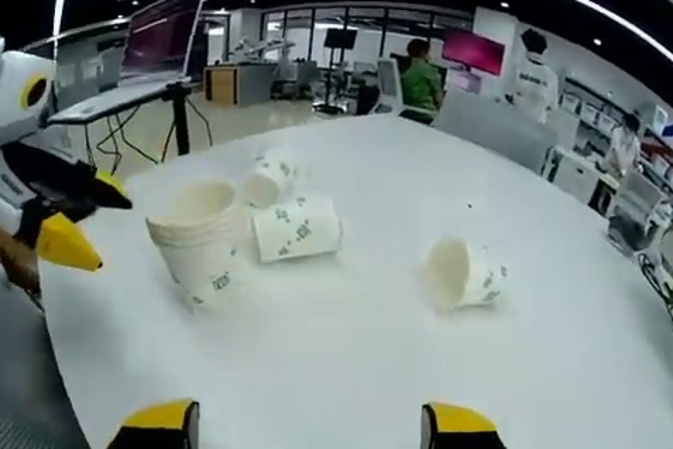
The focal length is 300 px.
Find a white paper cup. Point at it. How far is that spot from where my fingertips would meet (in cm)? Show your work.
Where the fingertips would meet: at (332, 382), depth ~ 12.8 cm
White paper cup: at (301, 228), depth ~ 28.4 cm
Forward = object depth - fingertip depth = 28.4 - 12.8 = 15.6 cm
Right of the fingertips ~ -1.8 cm
Down from the fingertips ~ -8.7 cm
Total distance = sqrt(forward**2 + right**2 + down**2) = sqrt(15.6**2 + (-1.8)**2 + (-8.7)**2) = 18.0 cm
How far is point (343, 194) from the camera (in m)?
0.452
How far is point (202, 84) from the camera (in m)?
4.768
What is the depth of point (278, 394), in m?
0.204
